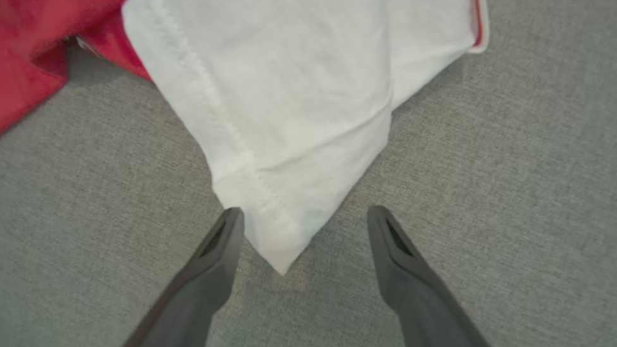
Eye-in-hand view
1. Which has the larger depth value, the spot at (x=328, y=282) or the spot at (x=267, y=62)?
The spot at (x=328, y=282)
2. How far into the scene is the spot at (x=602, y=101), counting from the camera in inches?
Approximately 5.5 inches
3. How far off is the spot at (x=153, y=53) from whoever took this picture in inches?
Approximately 3.9 inches
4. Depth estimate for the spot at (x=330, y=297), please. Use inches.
Approximately 5.4 inches
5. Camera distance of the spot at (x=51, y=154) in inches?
Approximately 5.9 inches
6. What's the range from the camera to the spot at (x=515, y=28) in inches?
Approximately 5.6 inches
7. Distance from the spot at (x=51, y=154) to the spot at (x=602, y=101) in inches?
Approximately 10.3 inches
